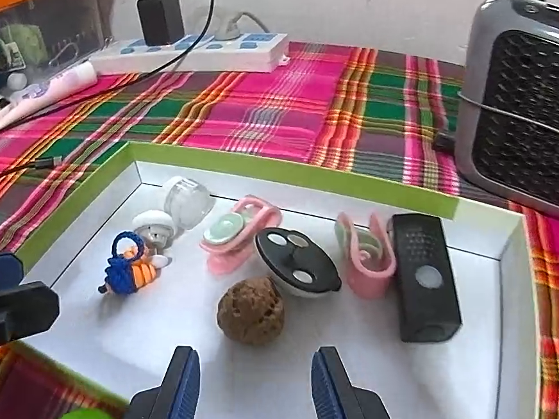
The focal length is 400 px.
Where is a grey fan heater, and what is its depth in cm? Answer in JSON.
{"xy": [546, 108], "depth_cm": 16.5}
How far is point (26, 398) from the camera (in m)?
0.162
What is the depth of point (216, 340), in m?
0.177
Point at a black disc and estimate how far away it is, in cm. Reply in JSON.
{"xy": [297, 265], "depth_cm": 17.8}
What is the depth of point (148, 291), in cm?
20.0
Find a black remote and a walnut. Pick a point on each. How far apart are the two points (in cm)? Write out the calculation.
Black remote: at (425, 275), depth ≈ 16.3 cm
Walnut: at (250, 310), depth ≈ 15.8 cm
Gap in the image plane ≈ 7.8 cm
Depth gap = 16.3 - 15.8 = 0.5 cm
Straight-line distance = sqrt(gap in the image plane^2 + depth gap^2) = sqrt(7.8^2 + 0.5^2) = 7.8 cm
